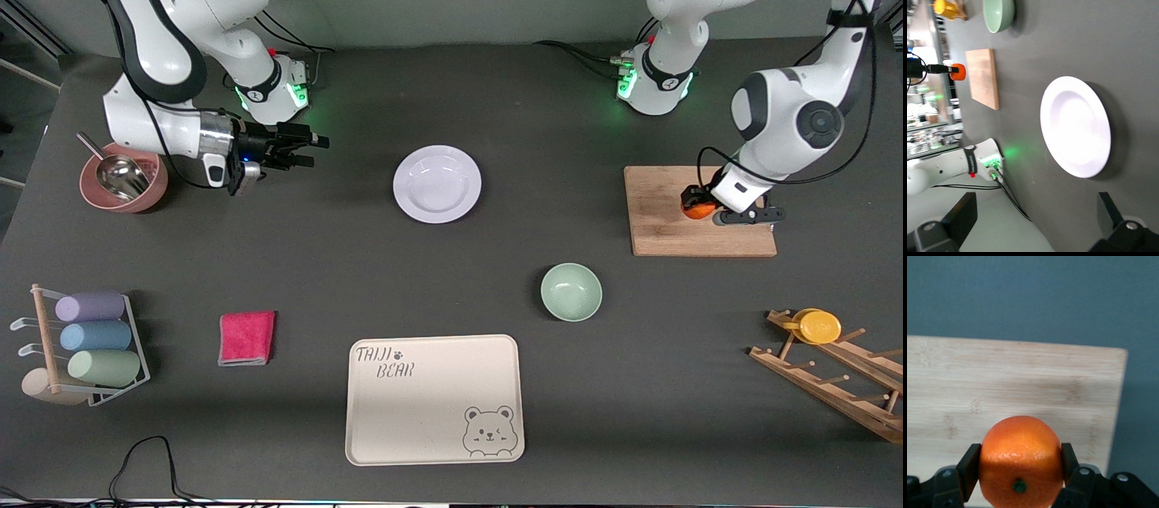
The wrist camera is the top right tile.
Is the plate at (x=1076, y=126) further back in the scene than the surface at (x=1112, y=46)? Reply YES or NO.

YES

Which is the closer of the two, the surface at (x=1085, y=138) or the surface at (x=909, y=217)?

the surface at (x=1085, y=138)

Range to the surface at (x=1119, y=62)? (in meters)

0.336 m

